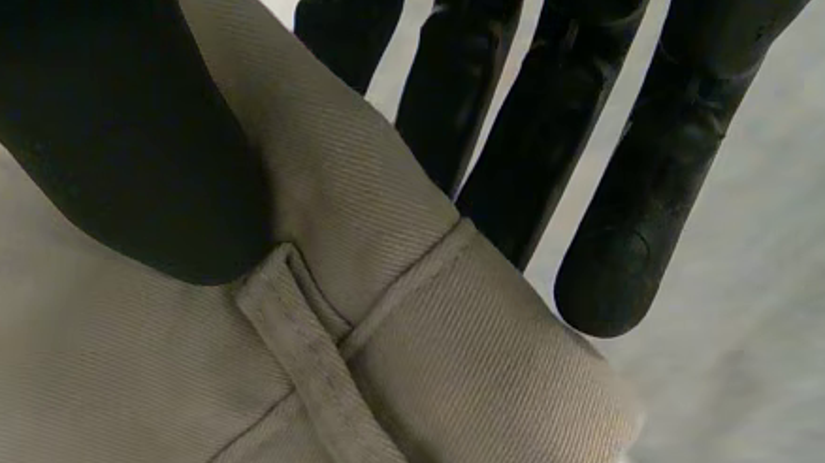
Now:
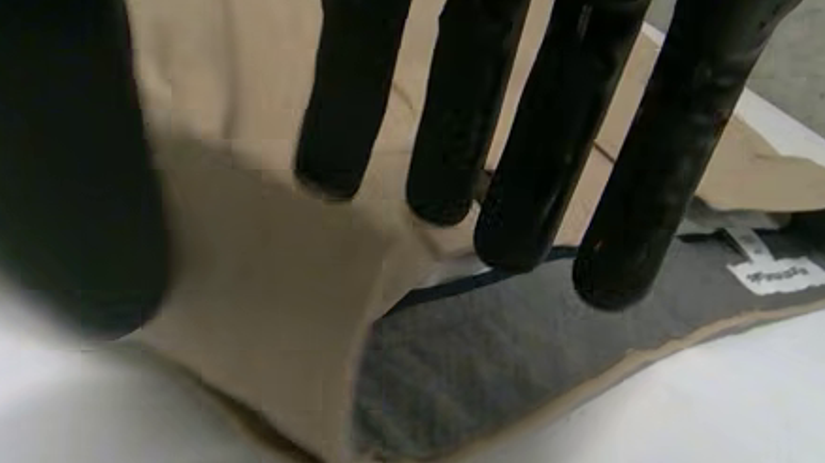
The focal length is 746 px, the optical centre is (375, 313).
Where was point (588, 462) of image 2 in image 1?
out of view
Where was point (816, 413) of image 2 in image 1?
out of view
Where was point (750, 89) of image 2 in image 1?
out of view
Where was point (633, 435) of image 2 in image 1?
out of view
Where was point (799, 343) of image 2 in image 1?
out of view
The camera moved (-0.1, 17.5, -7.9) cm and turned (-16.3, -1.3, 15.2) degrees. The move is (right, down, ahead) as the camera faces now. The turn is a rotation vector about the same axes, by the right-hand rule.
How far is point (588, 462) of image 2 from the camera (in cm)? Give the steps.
Same point in image 1: out of view, so can't triangulate
Depth by eye ≈ 18.5 cm
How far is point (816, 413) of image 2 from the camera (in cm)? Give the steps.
Same point in image 1: out of view, so can't triangulate
Depth by eye ≈ 24.2 cm
